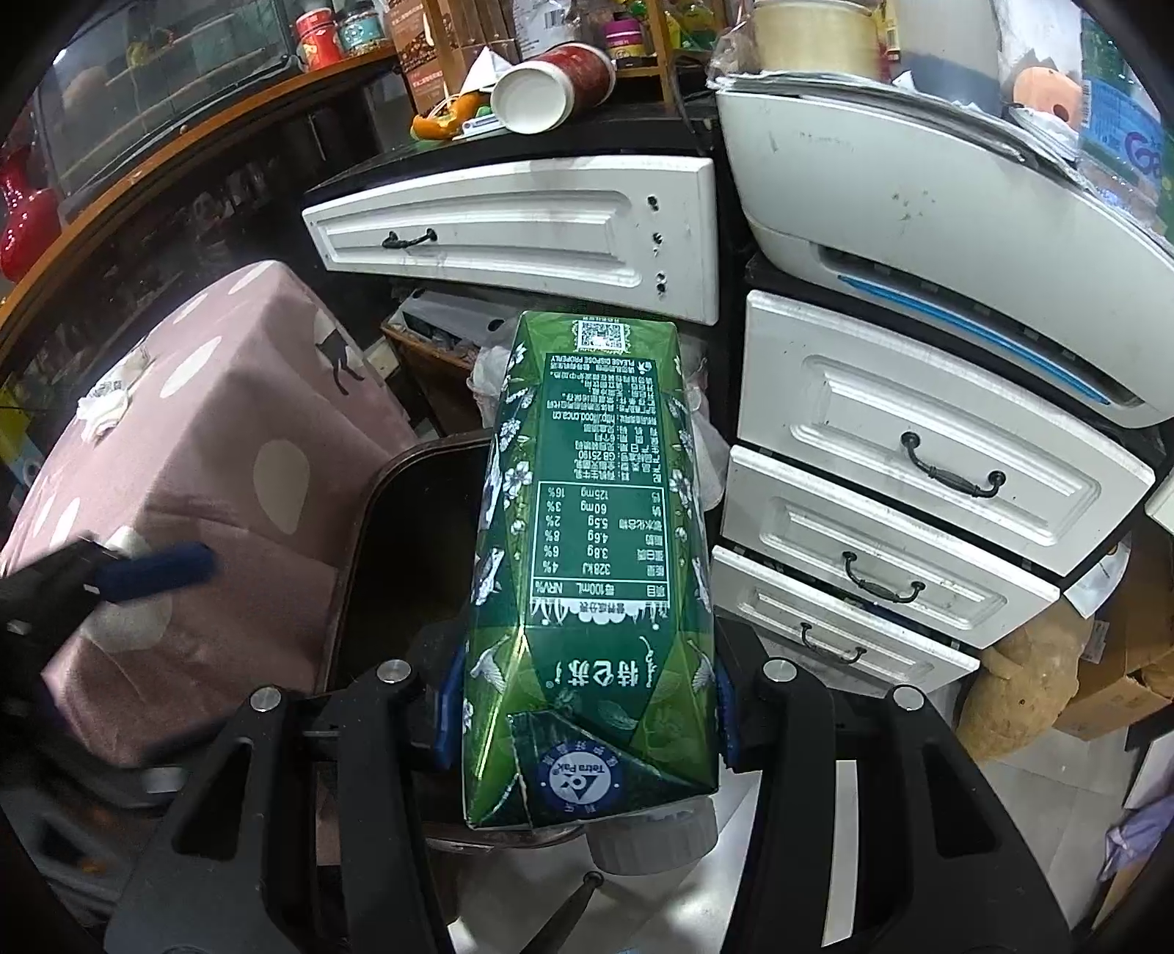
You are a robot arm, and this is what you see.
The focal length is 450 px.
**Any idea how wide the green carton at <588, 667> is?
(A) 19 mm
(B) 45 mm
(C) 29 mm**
(B)

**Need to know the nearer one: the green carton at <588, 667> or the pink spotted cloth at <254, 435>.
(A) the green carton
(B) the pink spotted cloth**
(A)

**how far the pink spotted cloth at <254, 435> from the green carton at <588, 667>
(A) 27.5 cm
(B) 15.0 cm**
(A)

